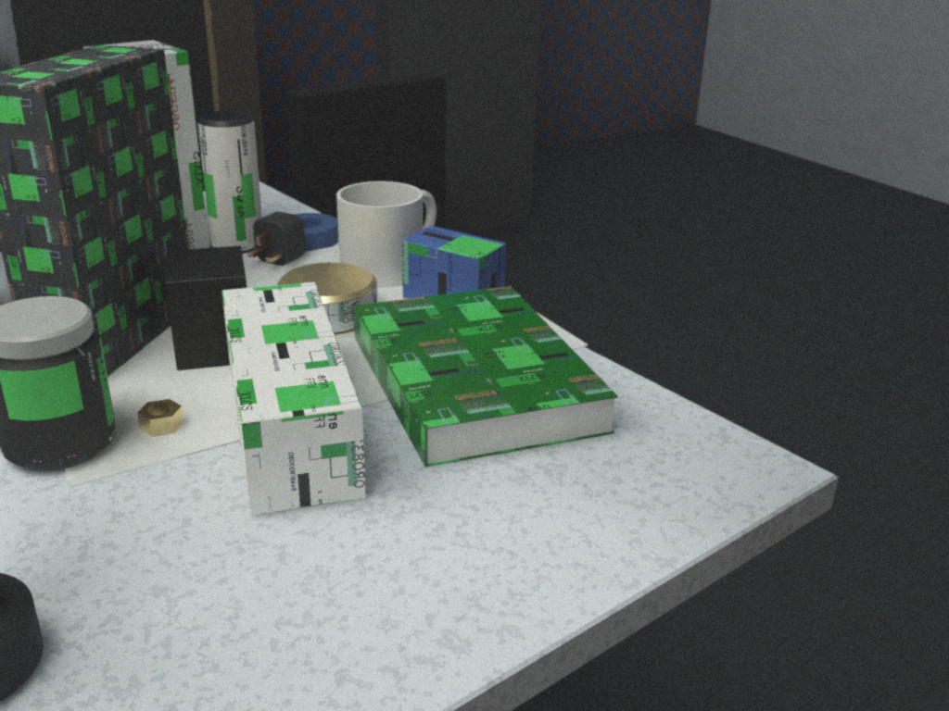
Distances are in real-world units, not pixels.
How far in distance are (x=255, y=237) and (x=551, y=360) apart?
37.6 centimetres

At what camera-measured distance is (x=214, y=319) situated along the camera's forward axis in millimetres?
728

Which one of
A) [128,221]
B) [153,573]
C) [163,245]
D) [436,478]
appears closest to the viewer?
[153,573]

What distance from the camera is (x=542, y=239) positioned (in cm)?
315.5

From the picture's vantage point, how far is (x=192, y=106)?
90.3 cm

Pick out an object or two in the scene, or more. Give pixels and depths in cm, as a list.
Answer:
- jar (52,384): 58.5 cm
- box (201,303): 71.9 cm

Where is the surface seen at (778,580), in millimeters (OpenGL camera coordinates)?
(525, -388, -1655)

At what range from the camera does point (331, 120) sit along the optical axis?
199.7cm

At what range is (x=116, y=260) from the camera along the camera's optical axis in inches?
28.28

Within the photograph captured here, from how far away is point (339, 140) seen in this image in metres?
2.027

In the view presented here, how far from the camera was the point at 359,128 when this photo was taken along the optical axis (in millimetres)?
2046

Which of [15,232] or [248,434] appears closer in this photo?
[248,434]

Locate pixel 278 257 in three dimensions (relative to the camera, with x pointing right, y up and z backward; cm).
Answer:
(-18.9, 9.4, -92.3)

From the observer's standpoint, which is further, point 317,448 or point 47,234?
point 47,234

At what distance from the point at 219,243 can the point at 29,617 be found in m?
0.560

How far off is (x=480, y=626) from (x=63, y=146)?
42.1 centimetres

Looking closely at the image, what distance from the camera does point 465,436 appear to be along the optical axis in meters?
0.630

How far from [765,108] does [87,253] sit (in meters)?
4.020
